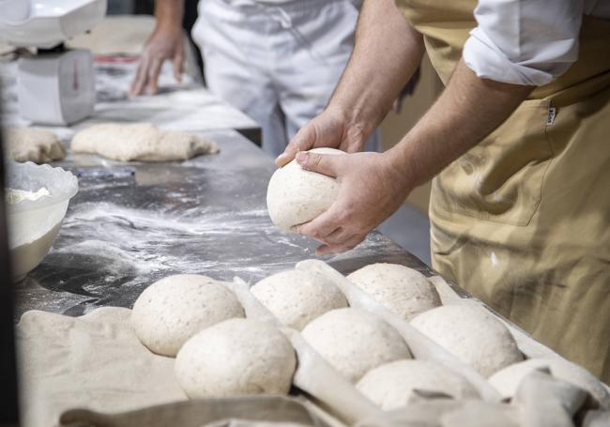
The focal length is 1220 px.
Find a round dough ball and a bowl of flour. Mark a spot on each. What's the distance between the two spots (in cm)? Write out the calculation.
Round dough ball: at (410, 379), depth ≈ 162.0 cm
Bowl of flour: at (35, 211), depth ≈ 209.5 cm
Difference across the image ≈ 64.5 cm
Depth difference = 209.5 - 162.0 = 47.5 cm
Total distance = √(difference across the image² + depth difference²) = √(64.5² + 47.5²) = 80.1 cm
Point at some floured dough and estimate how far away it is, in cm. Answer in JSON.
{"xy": [141, 144], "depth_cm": 292.8}
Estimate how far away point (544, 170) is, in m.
2.282
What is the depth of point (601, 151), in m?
2.217
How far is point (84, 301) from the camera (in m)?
2.059
